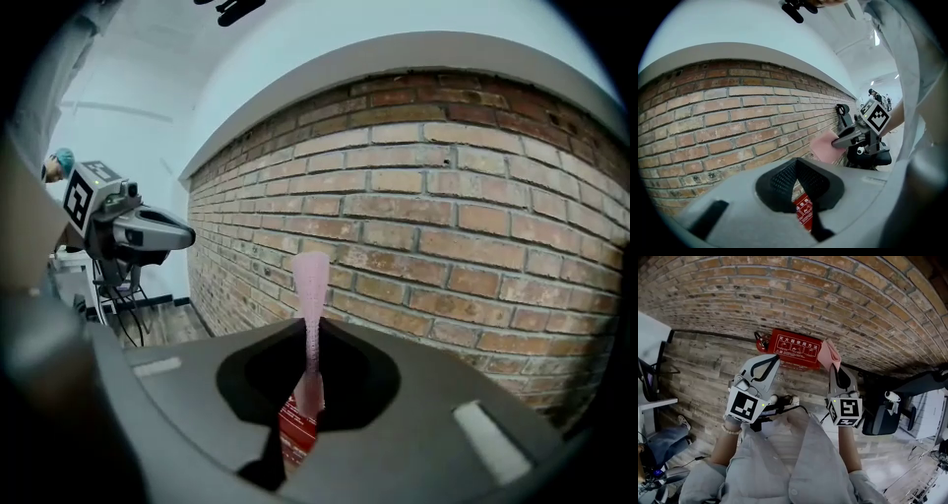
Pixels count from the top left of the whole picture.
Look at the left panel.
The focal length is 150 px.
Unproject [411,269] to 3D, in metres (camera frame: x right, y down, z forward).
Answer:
(0.193, 0.047, 0.270)

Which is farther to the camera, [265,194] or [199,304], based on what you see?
[199,304]

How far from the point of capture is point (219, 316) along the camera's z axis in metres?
0.850

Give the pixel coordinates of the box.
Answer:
(295,434)

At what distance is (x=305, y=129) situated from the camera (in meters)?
0.397

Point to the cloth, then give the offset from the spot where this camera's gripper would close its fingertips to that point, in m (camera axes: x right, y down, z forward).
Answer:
(311, 285), offset (0.004, -0.025, -0.001)

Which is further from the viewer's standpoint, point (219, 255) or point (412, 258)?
point (219, 255)

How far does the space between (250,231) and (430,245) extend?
0.581 m

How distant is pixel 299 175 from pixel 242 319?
27.92 inches

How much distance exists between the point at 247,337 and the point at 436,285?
1.070 ft

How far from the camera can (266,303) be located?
531 millimetres

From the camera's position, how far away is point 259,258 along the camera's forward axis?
1.757ft

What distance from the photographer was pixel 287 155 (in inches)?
17.36

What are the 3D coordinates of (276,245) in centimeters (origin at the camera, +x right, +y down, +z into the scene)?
(-12.7, -0.5, 48.1)

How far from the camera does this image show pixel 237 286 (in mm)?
655

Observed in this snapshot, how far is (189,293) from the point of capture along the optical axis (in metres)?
1.422

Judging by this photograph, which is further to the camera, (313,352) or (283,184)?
(283,184)

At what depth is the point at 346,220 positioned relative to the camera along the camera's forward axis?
0.344 m

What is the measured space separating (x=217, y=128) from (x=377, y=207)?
0.743 m
